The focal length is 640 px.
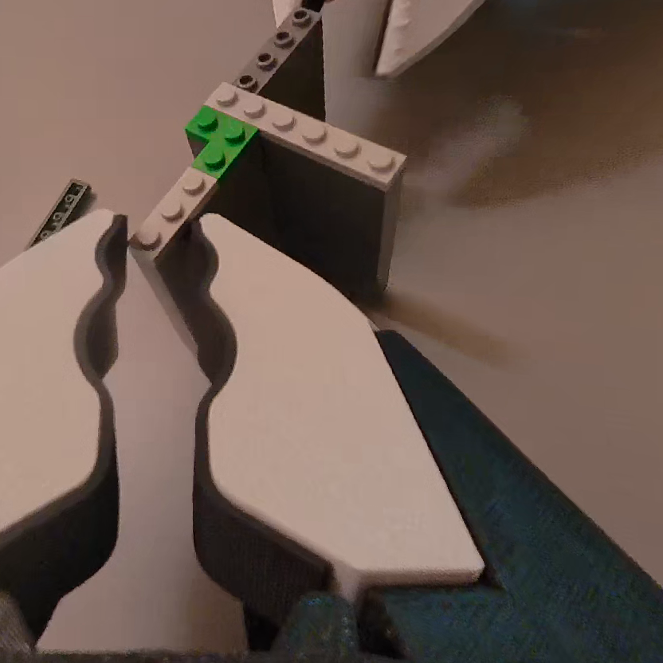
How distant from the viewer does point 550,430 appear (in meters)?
0.186

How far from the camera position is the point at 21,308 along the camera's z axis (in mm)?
88

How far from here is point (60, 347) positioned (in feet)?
0.274

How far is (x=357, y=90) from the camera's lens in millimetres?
230

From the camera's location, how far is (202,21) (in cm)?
24.5

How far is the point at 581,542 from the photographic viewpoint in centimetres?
7.8

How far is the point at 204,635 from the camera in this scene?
0.165m
